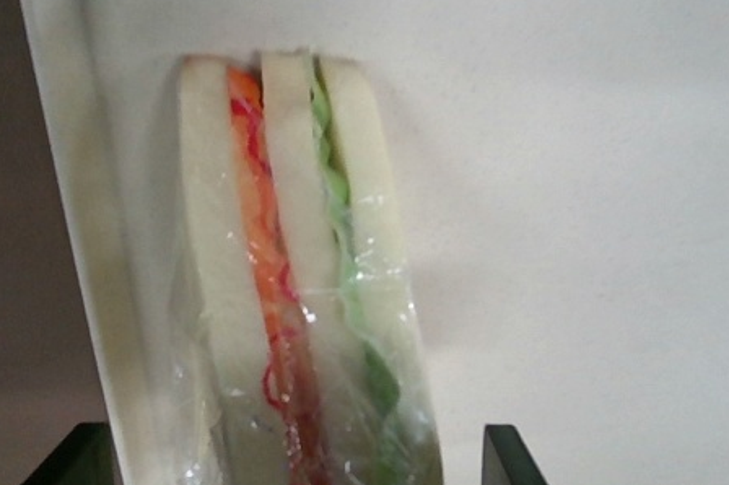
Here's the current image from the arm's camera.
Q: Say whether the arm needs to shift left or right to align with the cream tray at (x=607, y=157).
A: Right.
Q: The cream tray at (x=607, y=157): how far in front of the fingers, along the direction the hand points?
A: Approx. 0.04 m.
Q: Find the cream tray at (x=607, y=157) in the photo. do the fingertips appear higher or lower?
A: Lower.
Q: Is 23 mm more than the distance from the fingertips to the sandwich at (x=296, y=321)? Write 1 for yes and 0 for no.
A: 0
